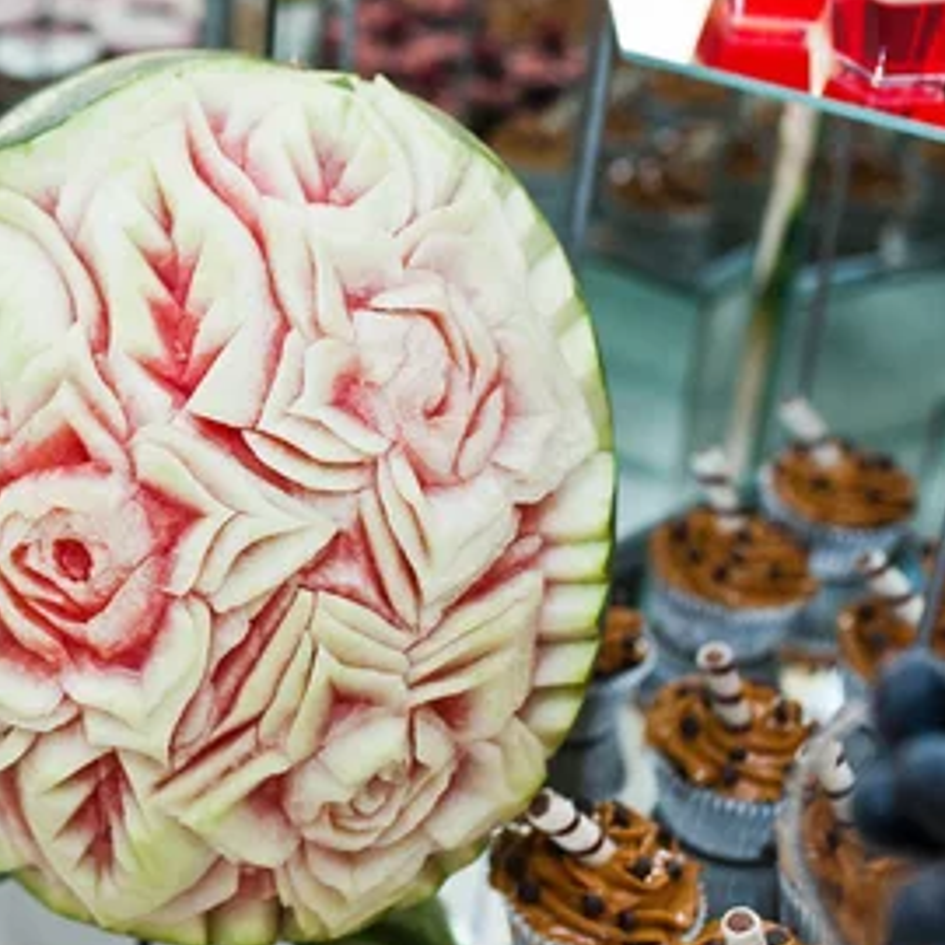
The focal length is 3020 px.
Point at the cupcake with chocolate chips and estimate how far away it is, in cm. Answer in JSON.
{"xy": [722, 757], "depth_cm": 97.1}
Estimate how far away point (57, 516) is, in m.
0.757
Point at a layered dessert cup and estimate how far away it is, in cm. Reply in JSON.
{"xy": [908, 5], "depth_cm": 87.0}
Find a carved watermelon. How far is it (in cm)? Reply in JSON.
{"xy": [222, 502], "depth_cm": 74.9}
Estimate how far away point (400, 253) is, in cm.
76.9
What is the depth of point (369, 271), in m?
0.763
